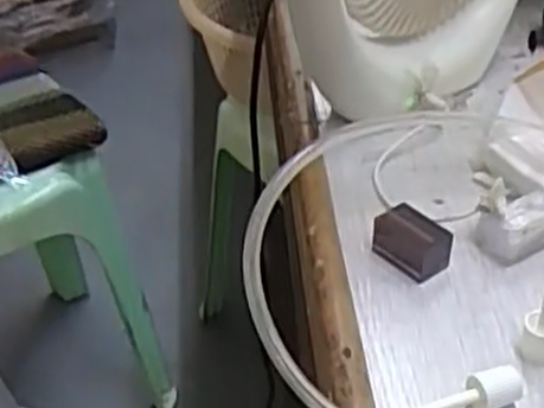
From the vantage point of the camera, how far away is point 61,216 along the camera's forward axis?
1062 millimetres

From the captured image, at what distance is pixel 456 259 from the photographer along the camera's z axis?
1.620ft

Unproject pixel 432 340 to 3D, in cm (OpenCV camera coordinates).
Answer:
(8.0, 6.8, 43.9)

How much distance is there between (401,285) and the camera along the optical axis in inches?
18.73

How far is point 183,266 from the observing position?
198.3 centimetres

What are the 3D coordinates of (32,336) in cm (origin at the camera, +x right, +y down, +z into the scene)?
(-39.1, 22.1, 151.9)

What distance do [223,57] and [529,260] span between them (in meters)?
0.682

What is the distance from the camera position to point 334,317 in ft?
1.444

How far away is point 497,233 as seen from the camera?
0.486m

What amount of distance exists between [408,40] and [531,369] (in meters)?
0.264

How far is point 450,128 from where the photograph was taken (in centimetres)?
61.3

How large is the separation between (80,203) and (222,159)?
0.201 m

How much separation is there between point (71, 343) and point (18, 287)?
139 millimetres

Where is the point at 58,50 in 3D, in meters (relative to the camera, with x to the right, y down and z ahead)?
(-0.482, -0.346, 2.183)

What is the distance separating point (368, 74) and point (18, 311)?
113.9cm

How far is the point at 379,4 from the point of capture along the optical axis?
22.24 inches

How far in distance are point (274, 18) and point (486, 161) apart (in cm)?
27.5

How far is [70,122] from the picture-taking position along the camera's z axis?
111.0 centimetres
